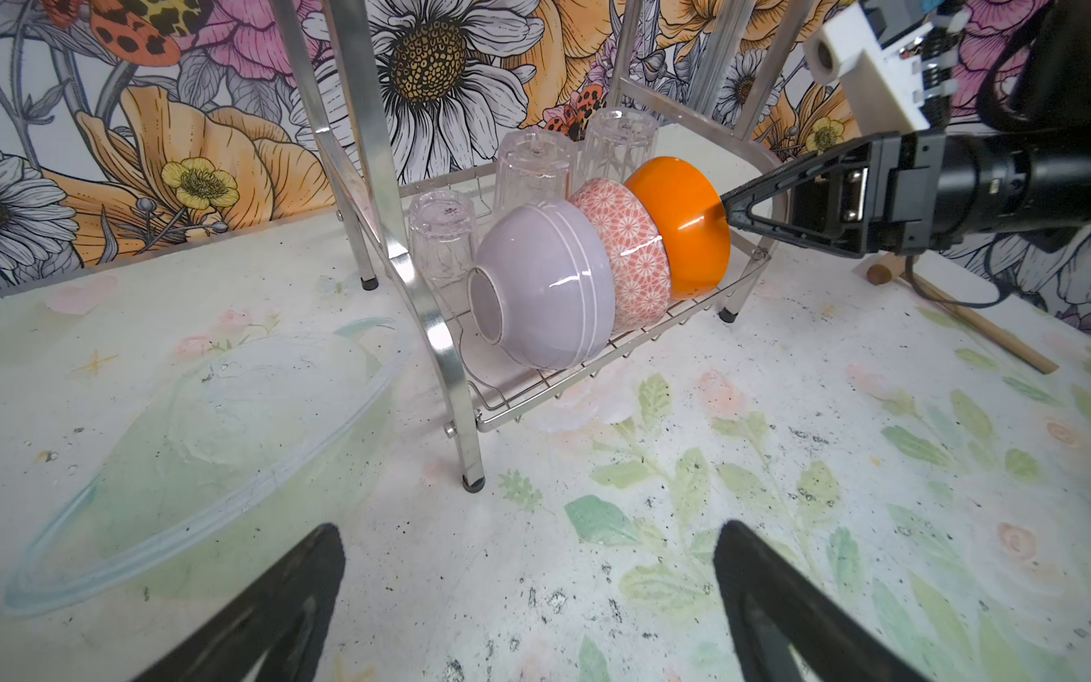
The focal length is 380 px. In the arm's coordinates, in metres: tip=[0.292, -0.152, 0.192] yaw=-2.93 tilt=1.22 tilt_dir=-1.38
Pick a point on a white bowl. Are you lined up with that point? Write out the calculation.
White bowl: pixel (540, 285)
Spot straight below the gripper: (510, 646)
Error right in the image ≈ 0.011 m
Error up in the image ≈ 0.145 m
Image right, in the arm's axes = (cos(yaw), sin(yaw)) = (cos(-2.93), sin(-2.93)) = (-0.978, -0.210)
Image up, in the arm's axes = (-sin(yaw), cos(yaw)) = (0.210, -0.978)
Move = error right · image right + error up · image up = 0.011 · (-0.978, -0.210) + 0.145 · (0.210, -0.978) = (0.020, -0.144) m
Target = tip + move = (0.292, -0.152) + (0.020, -0.144) = (0.312, -0.296) m
Distance to move = √(0.020² + (-0.144)²) = 0.145 m
Lined up (within 0.02 m)? 0.145 ≥ 0.02, so no
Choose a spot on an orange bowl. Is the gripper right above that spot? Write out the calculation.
Orange bowl: pixel (676, 192)
Spot straight below the gripper: (510, 646)
Error right in the image ≈ 0.113 m
Error up in the image ≈ 0.234 m
Image right, in the arm's axes = (cos(yaw), sin(yaw)) = (cos(-2.93), sin(-2.93)) = (-0.978, -0.210)
Image up, in the arm's axes = (-sin(yaw), cos(yaw)) = (0.210, -0.978)
Move = error right · image right + error up · image up = 0.113 · (-0.978, -0.210) + 0.234 · (0.210, -0.978) = (-0.061, -0.253) m
Target = tip + move = (0.292, -0.152) + (-0.061, -0.253) = (0.231, -0.405) m
Distance to move = √((-0.061)² + (-0.253)²) = 0.260 m
Lined up (within 0.02 m)? 0.260 ≥ 0.02, so no
